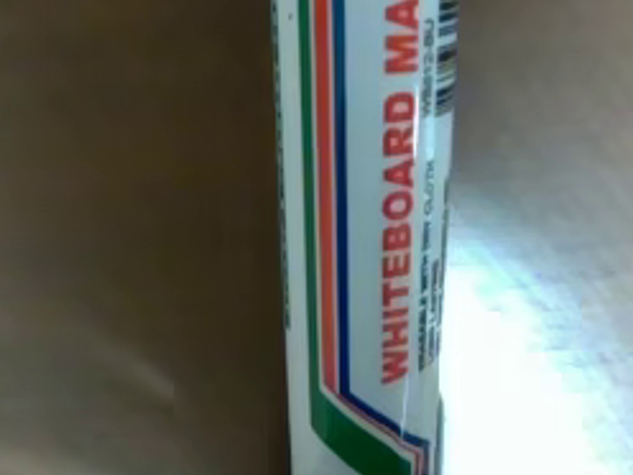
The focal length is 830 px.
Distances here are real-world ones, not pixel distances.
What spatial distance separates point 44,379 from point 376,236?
0.043 m

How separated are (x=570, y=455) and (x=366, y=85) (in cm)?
5.9

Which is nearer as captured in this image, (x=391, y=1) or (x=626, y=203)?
(x=391, y=1)

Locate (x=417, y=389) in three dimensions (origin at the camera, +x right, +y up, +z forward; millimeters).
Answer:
(9, -14, 76)

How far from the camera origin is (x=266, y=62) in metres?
0.078

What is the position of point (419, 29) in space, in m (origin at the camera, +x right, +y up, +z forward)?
(0.008, 0.016, 0.064)

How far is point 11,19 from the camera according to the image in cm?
7.5

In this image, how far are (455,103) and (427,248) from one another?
0.058ft

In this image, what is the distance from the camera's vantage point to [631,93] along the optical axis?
0.082m

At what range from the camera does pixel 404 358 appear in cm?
7.4

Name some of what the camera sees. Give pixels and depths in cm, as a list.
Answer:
- white whiteboard marker (368, 164): 6.7 cm

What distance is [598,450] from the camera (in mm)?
100

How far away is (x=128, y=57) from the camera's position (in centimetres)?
7.7

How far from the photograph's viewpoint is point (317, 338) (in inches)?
2.94

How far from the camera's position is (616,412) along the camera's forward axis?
0.098 metres
